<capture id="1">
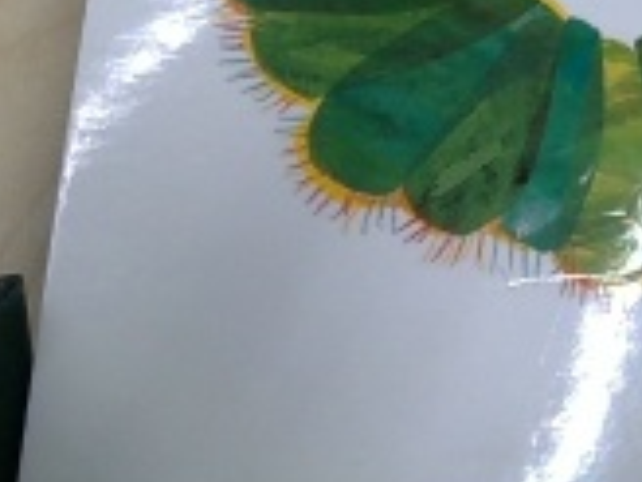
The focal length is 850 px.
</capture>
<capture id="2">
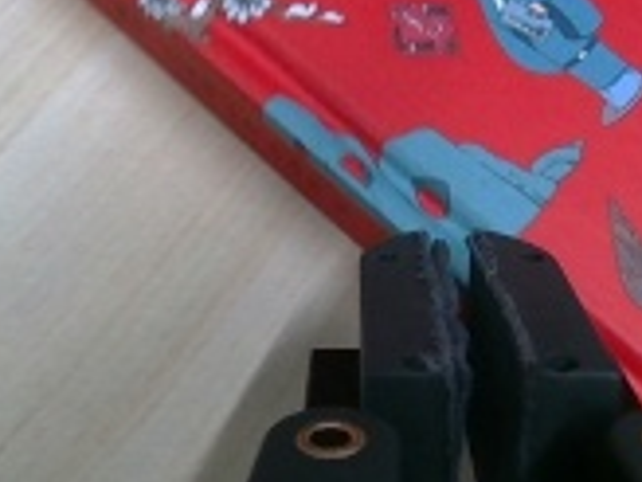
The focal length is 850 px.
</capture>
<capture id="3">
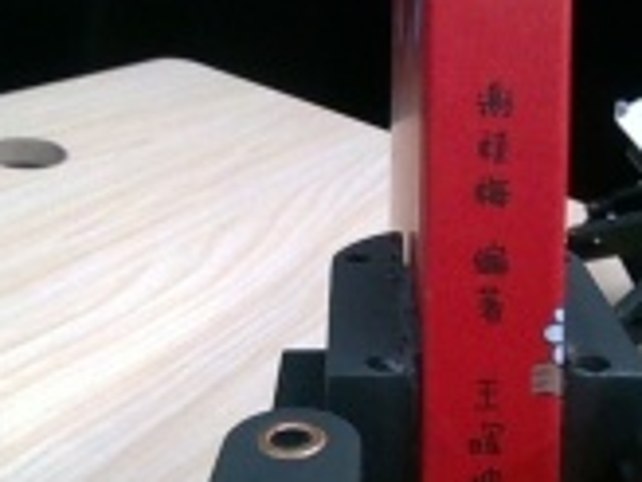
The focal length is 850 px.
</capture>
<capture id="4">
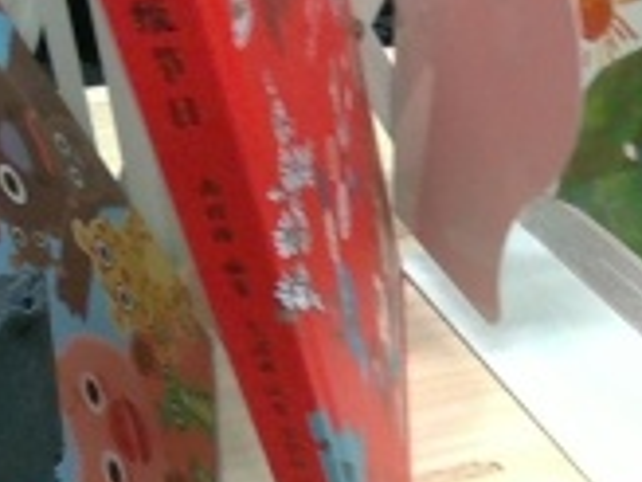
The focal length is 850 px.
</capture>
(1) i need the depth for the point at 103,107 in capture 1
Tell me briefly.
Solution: I'd say 9.4 cm.
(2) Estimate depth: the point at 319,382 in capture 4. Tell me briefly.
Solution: Maybe 12.6 cm.
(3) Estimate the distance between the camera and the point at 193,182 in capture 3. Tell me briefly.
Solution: Maybe 54.6 cm.
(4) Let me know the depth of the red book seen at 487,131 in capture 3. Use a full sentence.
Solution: The camera is 6.9 cm from the red book seen at 487,131 in capture 3.
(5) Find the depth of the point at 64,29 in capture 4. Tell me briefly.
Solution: That's 24.3 cm.
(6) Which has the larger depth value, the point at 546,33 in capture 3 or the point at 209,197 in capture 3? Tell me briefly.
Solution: The point at 209,197 in capture 3 is further.
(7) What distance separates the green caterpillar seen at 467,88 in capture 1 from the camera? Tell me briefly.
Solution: Roughly 10.0 cm from the viewpoint.
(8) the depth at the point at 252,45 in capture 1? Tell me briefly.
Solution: About 10.0 cm.
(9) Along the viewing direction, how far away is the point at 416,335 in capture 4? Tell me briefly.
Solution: It's 29.7 cm away.
